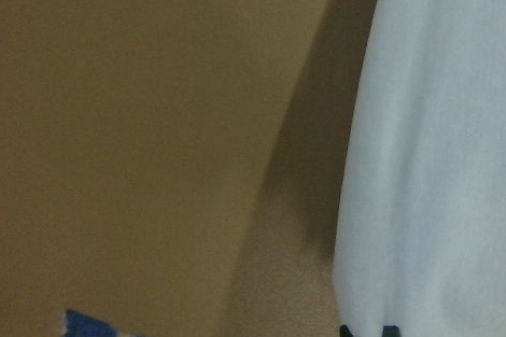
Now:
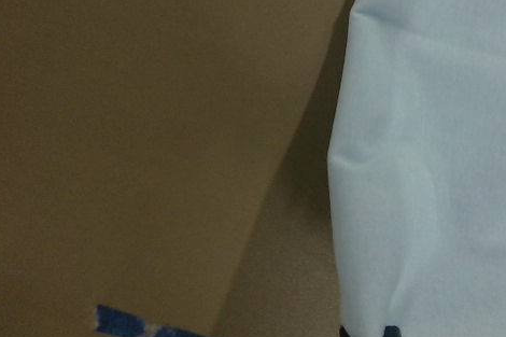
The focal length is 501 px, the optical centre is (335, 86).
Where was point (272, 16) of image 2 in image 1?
[276, 4]
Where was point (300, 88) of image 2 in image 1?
[302, 84]
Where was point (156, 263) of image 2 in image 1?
[134, 267]
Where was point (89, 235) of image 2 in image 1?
[62, 233]
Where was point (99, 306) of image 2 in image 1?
[69, 311]
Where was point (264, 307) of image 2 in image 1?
[250, 320]
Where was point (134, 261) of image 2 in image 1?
[110, 264]
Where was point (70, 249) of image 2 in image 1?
[40, 248]
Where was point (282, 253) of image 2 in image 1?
[273, 263]
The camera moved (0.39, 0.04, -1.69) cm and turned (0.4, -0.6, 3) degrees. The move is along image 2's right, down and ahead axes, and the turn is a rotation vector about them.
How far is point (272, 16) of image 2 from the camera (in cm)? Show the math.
Same point in image 1: (276, 4)
Lens distortion: small
Without the rotation = (276, 4) rotated by (-0.4, 0.6, -3) degrees = (277, 11)
Disparity in x = 277 - 272 = 5 px, too small to triangulate
Estimated depth ≈ 19.6 cm
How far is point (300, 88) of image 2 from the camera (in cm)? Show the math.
Same point in image 1: (302, 84)
Lens distortion: small
Without the rotation = (302, 84) rotated by (-0.4, 0.6, -3) degrees = (307, 89)
Disparity in x = 307 - 300 = 7 px, too small to triangulate
Estimated depth ≈ 19.9 cm
